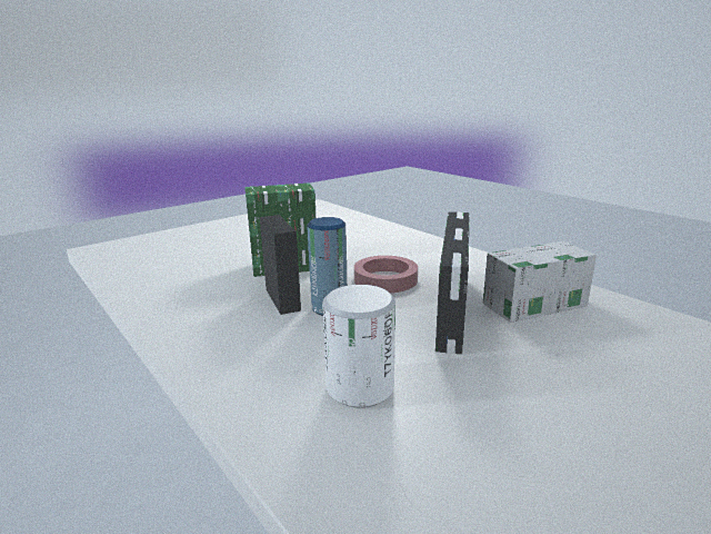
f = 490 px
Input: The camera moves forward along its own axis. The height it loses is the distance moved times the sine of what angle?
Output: 22°.
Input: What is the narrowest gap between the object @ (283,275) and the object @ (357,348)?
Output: 0.17 m.
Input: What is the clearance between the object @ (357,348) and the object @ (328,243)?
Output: 0.14 m.
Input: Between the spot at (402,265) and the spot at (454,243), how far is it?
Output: 0.21 m.
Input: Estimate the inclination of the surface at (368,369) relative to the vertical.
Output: 0°.
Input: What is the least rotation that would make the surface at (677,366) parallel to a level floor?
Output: 0°.
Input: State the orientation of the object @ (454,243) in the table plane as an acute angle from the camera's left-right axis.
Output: 78°.
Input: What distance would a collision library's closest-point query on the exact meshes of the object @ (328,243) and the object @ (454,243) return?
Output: 0.13 m.
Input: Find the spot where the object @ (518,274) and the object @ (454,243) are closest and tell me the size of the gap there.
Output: 0.03 m.
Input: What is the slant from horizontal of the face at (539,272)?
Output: 90°.
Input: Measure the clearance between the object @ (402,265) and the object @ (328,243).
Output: 0.06 m.
